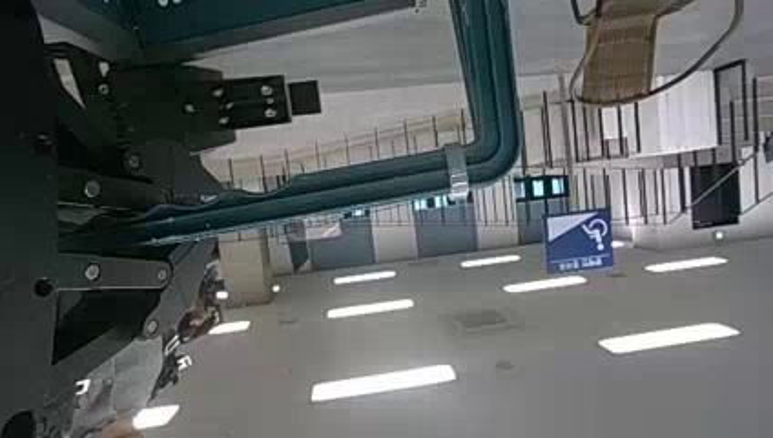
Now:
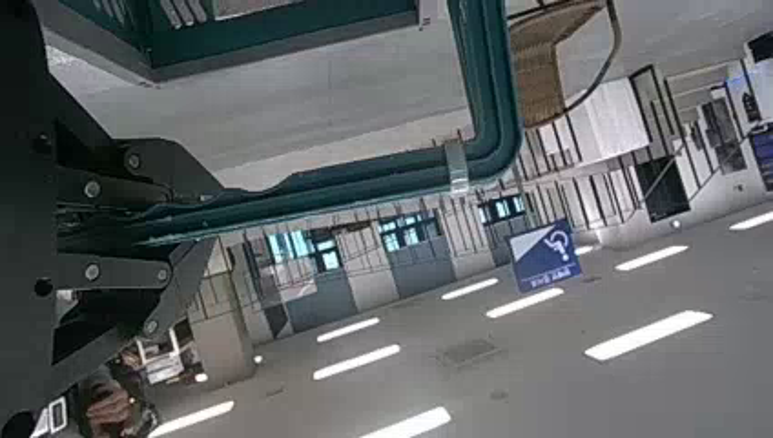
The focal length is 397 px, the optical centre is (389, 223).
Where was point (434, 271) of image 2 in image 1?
[458, 236]
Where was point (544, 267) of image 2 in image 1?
[576, 252]
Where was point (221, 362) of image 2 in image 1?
[242, 284]
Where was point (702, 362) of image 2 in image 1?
[719, 375]
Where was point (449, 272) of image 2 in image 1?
[472, 241]
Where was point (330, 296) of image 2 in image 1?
[353, 242]
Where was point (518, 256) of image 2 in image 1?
[552, 237]
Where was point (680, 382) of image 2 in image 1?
[692, 389]
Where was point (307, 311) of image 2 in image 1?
[327, 252]
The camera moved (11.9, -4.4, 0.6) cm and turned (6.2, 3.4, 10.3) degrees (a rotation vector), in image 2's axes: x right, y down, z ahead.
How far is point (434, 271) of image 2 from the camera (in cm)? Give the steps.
In image 1: (458, 236)
Lens distortion: small
With the camera's turn undone = (458, 236) rotated by (-6.2, -3.4, -10.3) degrees = (440, 268)
Disparity in x = 440 - 434 = 6 px, too small to triangulate
Depth: about 816.6 cm
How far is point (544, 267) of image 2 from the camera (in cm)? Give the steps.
In image 1: (576, 252)
Lens distortion: small
With the camera's turn undone = (576, 252) rotated by (-6.2, -3.4, -10.3) degrees = (556, 263)
Disparity in x = 556 - 544 = 12 px
Pixels from centre = 556 - 389 = 167 px
Depth = (focal length * move right - pixels from centre * move ahead) / disparity = (397 * 11.9 - 167 * 0.6) / 12 = (4724.3 - 100.2) / 12 = 4624.1 / 12 = 385.3 cm
